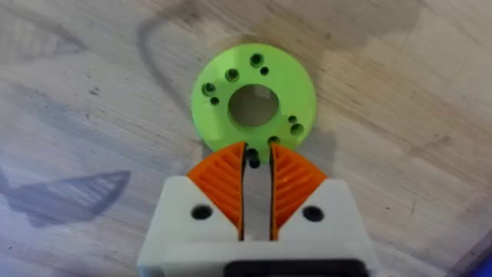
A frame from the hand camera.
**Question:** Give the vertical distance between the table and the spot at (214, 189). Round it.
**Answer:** 10 centimetres

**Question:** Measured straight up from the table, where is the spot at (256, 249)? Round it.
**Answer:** 14 centimetres

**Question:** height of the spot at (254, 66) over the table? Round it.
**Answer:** 2 centimetres

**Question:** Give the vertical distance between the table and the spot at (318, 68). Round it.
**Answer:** 0 centimetres

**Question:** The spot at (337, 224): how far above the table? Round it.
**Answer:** 13 centimetres

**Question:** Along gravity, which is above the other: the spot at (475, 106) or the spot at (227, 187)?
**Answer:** the spot at (227, 187)

